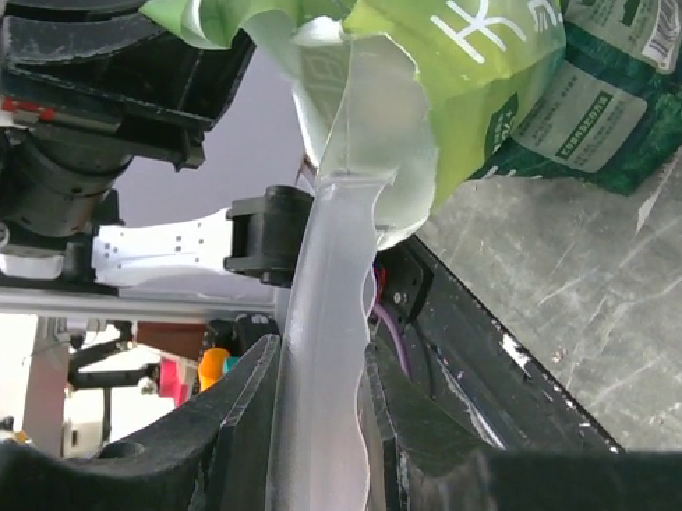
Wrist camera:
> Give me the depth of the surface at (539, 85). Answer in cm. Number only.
22.4
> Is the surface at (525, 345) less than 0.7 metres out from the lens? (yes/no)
Yes
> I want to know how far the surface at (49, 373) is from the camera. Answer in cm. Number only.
90.9
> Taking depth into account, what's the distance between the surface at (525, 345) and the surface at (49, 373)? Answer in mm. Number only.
830
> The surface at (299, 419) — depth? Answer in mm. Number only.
126
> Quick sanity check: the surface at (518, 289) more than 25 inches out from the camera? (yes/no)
No
